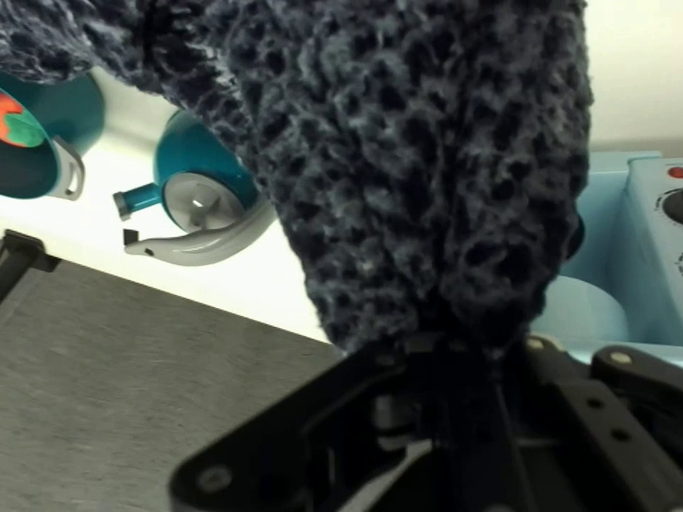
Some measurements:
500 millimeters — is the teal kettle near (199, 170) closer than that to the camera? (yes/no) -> Yes.
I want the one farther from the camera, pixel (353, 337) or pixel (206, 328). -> pixel (206, 328)
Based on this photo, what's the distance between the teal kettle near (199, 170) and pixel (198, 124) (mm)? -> 45
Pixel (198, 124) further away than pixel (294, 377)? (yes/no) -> No.
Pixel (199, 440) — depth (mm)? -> 1027
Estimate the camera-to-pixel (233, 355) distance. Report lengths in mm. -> 1140
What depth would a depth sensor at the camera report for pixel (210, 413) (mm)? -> 1060
